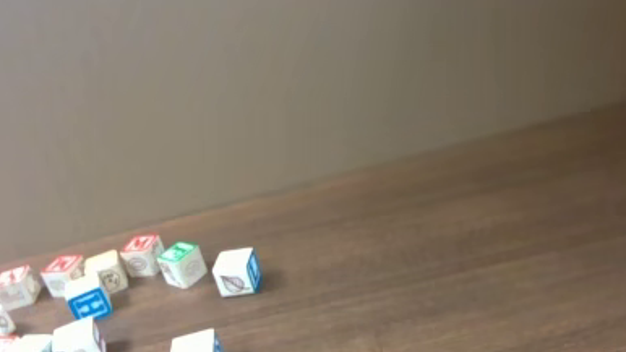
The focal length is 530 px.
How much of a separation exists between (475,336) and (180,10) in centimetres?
42.2

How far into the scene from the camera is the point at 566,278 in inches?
14.90

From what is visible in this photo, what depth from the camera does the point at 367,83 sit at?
0.603m

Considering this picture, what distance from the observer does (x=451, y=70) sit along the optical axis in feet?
2.001

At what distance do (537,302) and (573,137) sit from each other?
0.301 meters

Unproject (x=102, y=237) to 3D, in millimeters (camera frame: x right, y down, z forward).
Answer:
(-251, 74, 632)

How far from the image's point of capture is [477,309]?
1.216 feet

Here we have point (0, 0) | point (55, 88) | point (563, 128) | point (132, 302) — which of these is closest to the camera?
point (132, 302)

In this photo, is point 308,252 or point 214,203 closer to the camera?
point 308,252

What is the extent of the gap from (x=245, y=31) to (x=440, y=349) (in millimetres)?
381

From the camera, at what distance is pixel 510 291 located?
37.9 cm

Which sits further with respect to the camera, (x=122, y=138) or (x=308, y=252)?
(x=122, y=138)

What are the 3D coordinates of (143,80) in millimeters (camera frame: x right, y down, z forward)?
(-181, -102, 571)

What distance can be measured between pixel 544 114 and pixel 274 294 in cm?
41.7

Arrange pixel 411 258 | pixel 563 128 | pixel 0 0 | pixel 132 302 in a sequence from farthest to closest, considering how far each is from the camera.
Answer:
pixel 563 128
pixel 0 0
pixel 132 302
pixel 411 258

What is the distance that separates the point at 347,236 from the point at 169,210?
241mm

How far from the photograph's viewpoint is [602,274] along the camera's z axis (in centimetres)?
37.4

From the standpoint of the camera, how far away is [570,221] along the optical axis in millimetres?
443

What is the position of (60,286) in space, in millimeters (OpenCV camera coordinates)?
(-243, 107, 508)

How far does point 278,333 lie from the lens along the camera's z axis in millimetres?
396

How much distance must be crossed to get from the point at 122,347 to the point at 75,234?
25.2 centimetres

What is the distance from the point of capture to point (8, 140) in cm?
57.7

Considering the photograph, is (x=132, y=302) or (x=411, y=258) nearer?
(x=411, y=258)
